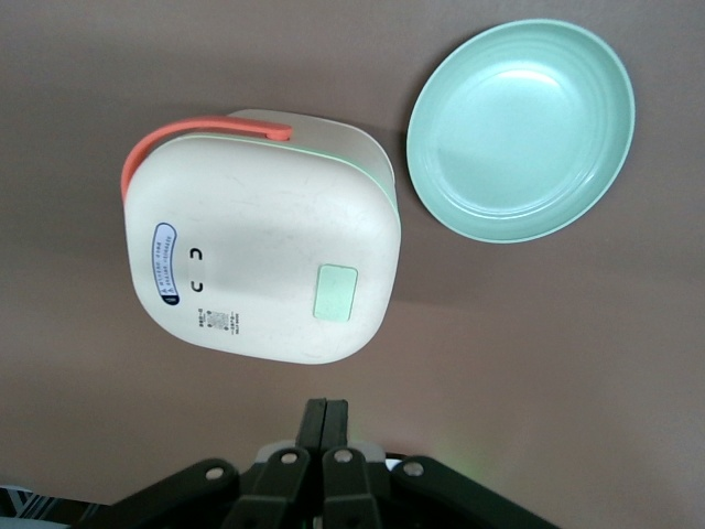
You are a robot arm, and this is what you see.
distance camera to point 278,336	30.4 centimeters
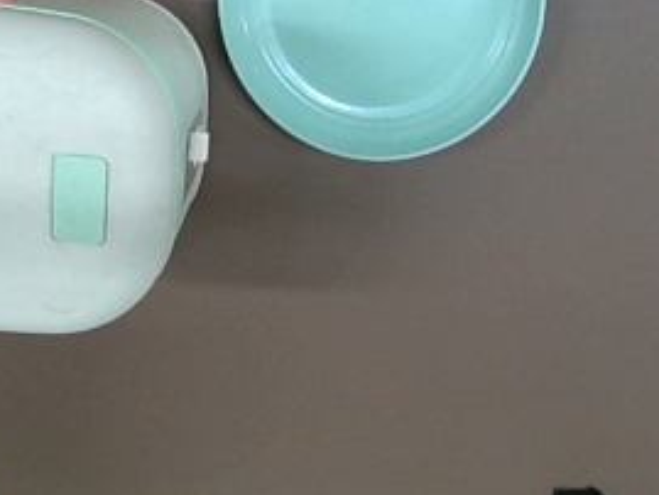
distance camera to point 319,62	59.5 centimeters
